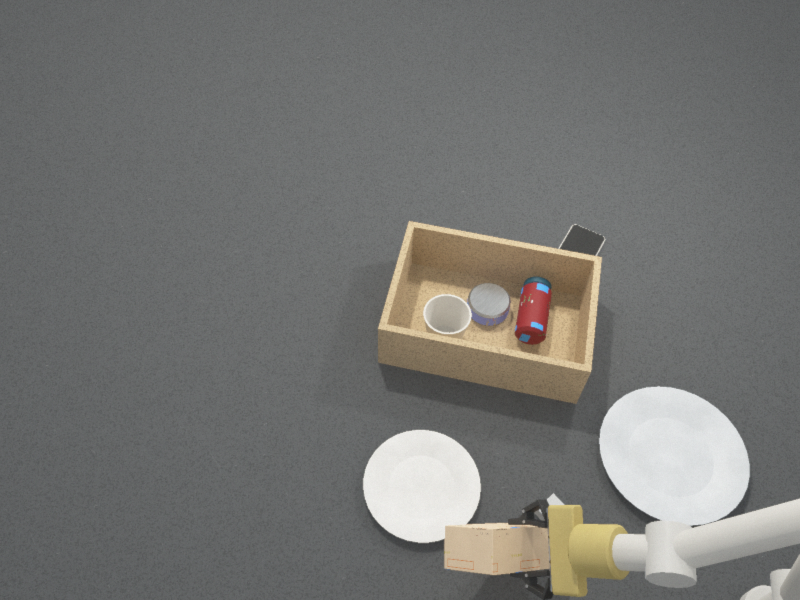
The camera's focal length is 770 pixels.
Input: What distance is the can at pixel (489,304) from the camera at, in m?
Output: 1.51
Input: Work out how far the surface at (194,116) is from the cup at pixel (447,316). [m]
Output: 0.83
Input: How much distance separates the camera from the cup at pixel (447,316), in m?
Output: 1.49
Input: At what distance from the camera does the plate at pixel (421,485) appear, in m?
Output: 1.33
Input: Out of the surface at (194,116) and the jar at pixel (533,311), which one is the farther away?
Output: surface at (194,116)
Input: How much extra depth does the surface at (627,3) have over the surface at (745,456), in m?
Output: 0.80
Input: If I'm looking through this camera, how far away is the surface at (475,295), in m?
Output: 1.52
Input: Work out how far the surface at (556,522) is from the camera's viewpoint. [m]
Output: 1.10
